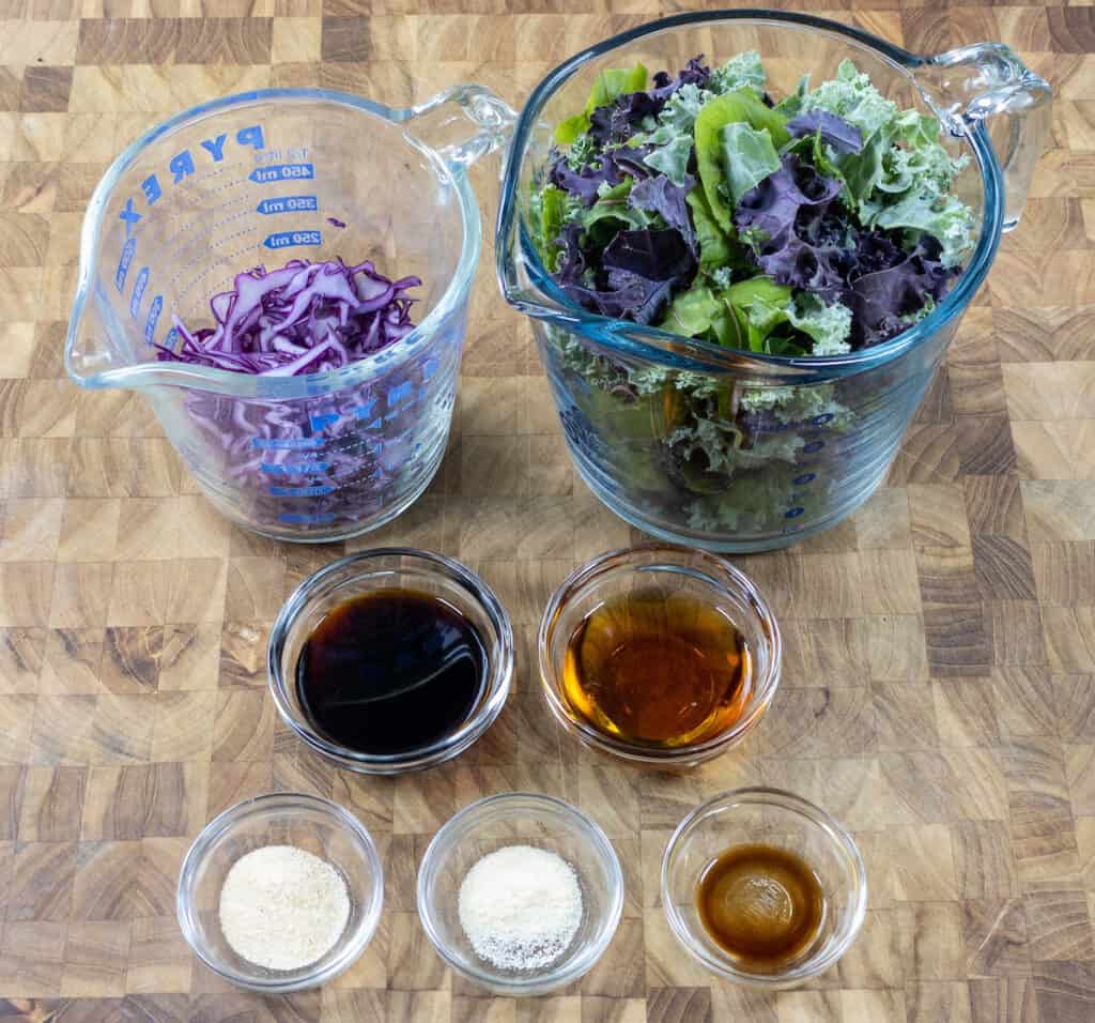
Query: Report the depth value at the bowl of maple syrup seen at (659, 655). A rough figure will do.
Result: It's 75 centimetres away.
Query: Tell me the distance between the camera and point (790, 646). A rough figure will do.
Result: I'd estimate 75 centimetres.
Query: Report the depth value at the shredded red cabbage seen at (312, 430). A rough figure will do.
Result: Maybe 71 centimetres.
Query: what's the real distance the bowl of maple syrup seen at (659, 655) to the glass pyrex measuring cup seen at (760, 401)
A rough figure will do.
Result: I'd say 12 centimetres.
Query: What's the depth to the glass pyrex measuring cup seen at (760, 401)? A rough figure will do.
Result: Around 67 centimetres.
Query: Find the depth of the small clear glass dish seen at (373, 582). A rough figure will do.
Result: Its depth is about 76 centimetres.
